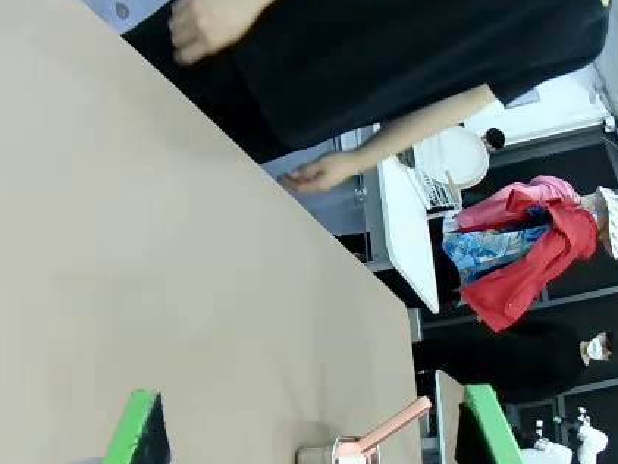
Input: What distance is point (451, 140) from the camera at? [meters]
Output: 1.797
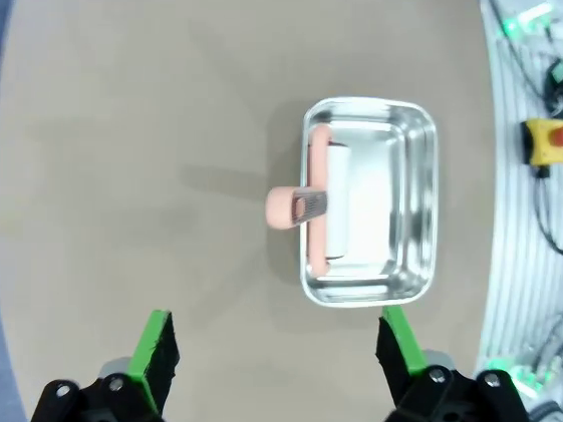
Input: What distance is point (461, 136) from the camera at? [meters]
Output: 0.378
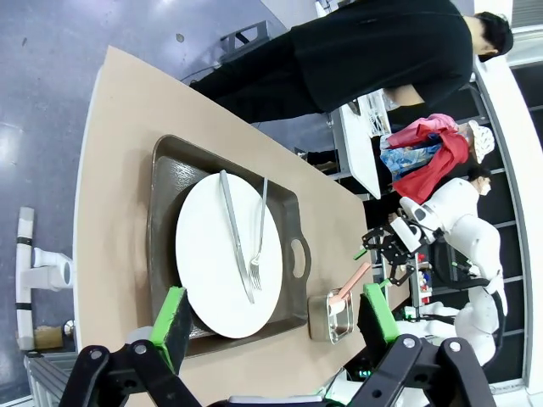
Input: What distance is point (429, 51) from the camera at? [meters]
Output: 0.800
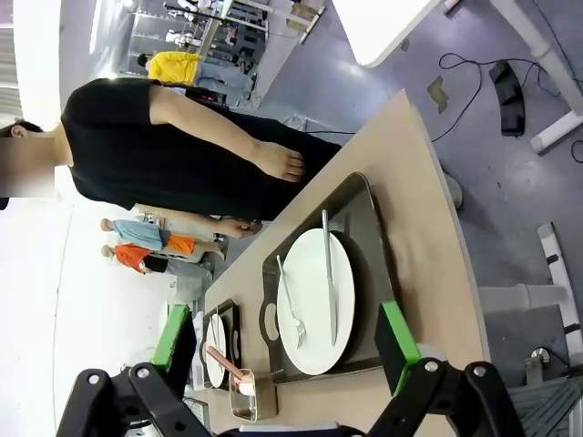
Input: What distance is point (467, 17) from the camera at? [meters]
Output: 1.228
